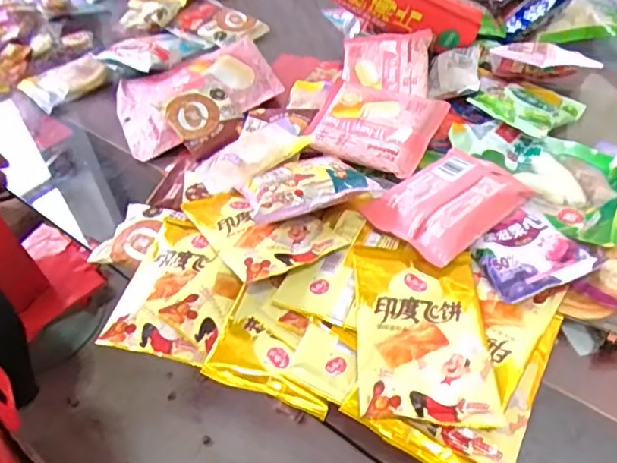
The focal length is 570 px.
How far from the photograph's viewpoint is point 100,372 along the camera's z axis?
104.8 cm

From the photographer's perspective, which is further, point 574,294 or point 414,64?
point 414,64

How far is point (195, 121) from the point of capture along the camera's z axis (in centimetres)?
66.6

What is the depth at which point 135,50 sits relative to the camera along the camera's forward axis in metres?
0.788

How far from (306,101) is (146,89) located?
0.740 ft

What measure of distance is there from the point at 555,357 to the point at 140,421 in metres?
0.733

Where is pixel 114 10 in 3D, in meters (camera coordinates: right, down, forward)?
(-0.358, -0.407, 1.055)

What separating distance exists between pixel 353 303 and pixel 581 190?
0.266 m

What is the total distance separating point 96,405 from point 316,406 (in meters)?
0.692

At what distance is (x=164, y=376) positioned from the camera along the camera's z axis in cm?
101.1

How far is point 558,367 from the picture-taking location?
0.484m

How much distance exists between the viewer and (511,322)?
1.518 ft

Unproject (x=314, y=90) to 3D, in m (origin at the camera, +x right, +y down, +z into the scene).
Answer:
(0.007, -0.173, 0.702)

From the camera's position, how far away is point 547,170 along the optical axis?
1.899ft

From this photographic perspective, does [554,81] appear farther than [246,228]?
Yes

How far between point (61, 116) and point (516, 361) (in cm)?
64.2

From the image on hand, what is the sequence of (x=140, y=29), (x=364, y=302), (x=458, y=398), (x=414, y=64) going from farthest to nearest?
1. (x=140, y=29)
2. (x=414, y=64)
3. (x=364, y=302)
4. (x=458, y=398)

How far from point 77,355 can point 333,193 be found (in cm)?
74.9

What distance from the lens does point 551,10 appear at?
2.474ft

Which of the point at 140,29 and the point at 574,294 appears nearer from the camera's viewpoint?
the point at 574,294

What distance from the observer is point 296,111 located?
2.208 feet

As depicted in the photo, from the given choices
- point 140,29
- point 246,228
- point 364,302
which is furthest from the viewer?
point 140,29

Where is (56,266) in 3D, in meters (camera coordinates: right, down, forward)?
(-0.474, 0.066, 1.078)
